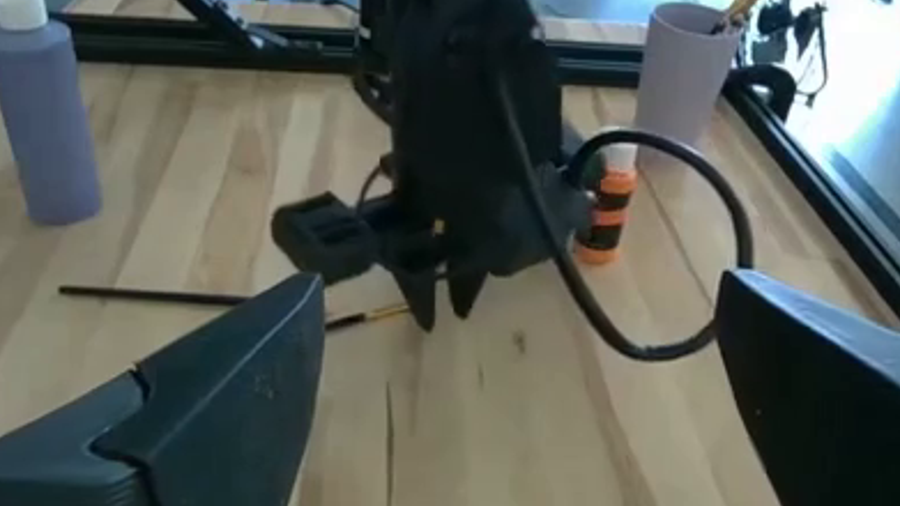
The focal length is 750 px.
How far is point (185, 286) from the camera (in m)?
0.48
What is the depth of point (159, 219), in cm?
53.9
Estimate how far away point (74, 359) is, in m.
0.43
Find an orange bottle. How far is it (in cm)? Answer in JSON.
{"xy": [597, 244], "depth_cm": 53.6}
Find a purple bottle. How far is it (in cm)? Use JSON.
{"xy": [28, 40], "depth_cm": 45.6}
